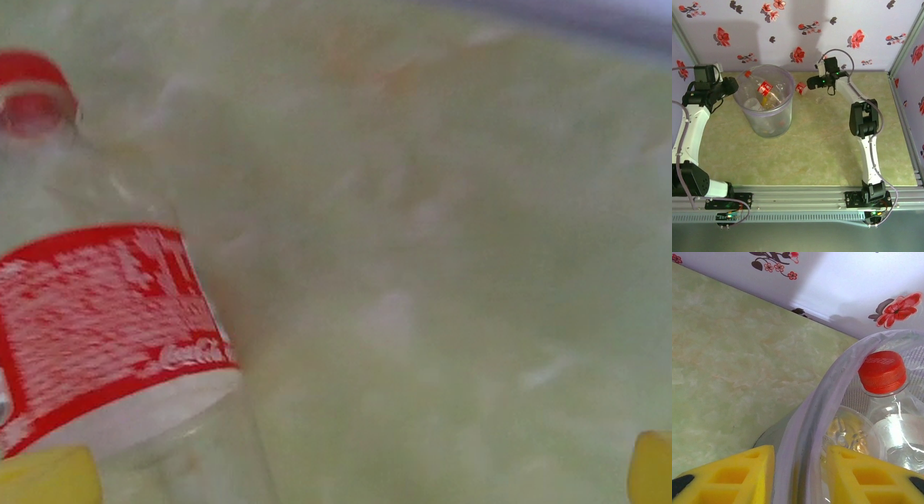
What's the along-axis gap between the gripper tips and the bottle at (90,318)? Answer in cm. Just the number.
4.6

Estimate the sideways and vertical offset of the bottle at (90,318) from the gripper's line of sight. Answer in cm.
left 6.5, up 0.0

